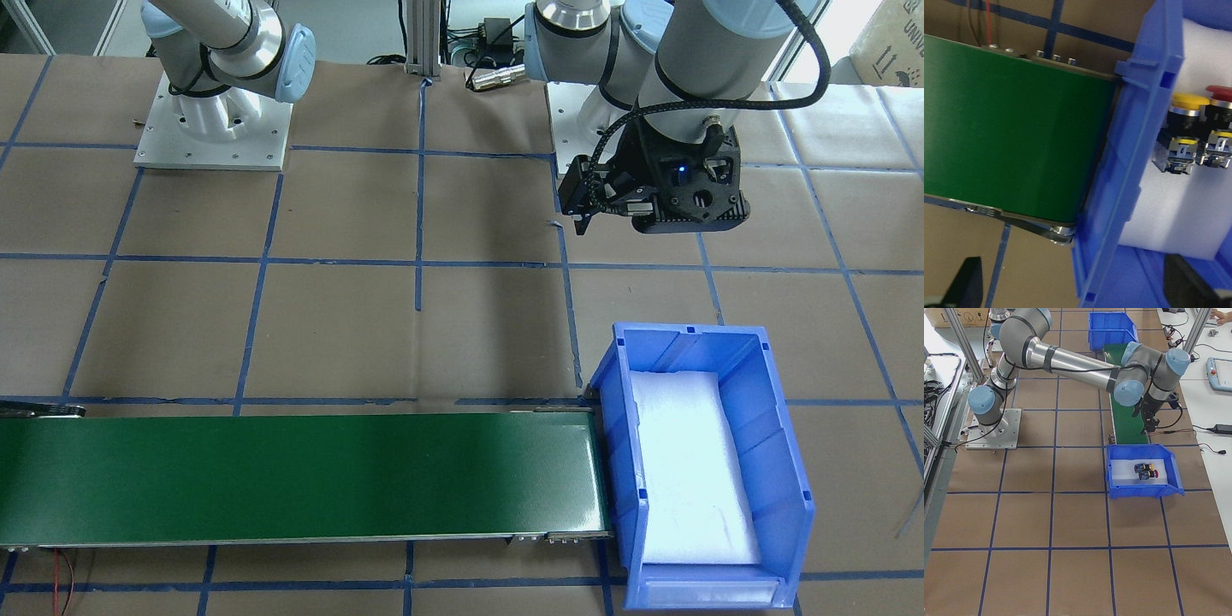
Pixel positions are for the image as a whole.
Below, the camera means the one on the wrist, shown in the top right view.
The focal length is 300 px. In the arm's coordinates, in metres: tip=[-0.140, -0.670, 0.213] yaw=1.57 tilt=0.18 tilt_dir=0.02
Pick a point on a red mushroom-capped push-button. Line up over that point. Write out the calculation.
Red mushroom-capped push-button: pixel (1220, 128)
Where the gripper would land: (1060, 177)
Error right in the image ≈ 0.162 m
Error up in the image ≈ 0.041 m
Image right, in the arm's axes = (cos(yaw), sin(yaw)) = (cos(1.57), sin(1.57)) = (0.001, 1.000)
Image up, in the arm's axes = (-sin(yaw), cos(yaw)) = (-1.000, 0.001)
Move = error right * image right + error up * image up = 0.162 * (0.001, 1.000) + 0.041 * (-1.000, 0.001) = (-0.041, 0.162) m
New position = tip + move = (-0.140, -0.670) + (-0.041, 0.162) = (-0.181, -0.508) m
Distance to move = sqrt((-0.041)^2 + 0.162^2) = 0.167 m
Lined up before the move (within 0.02 m)? 0.167 >= 0.02, so no
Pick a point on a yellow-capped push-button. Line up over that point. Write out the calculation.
Yellow-capped push-button: pixel (1181, 128)
Where the gripper would land: (1060, 177)
Error right in the image ≈ 0.123 m
Error up in the image ≈ 0.042 m
Image right, in the arm's axes = (cos(yaw), sin(yaw)) = (cos(1.57), sin(1.57)) = (0.001, 1.000)
Image up, in the arm's axes = (-sin(yaw), cos(yaw)) = (-1.000, 0.001)
Move = error right * image right + error up * image up = 0.123 * (0.001, 1.000) + 0.042 * (-1.000, 0.001) = (-0.042, 0.123) m
New position = tip + move = (-0.140, -0.670) + (-0.042, 0.123) = (-0.182, -0.547) m
Distance to move = sqrt((-0.042)^2 + 0.123^2) = 0.130 m
Lined up before the move (within 0.02 m)? 0.130 >= 0.02, so no
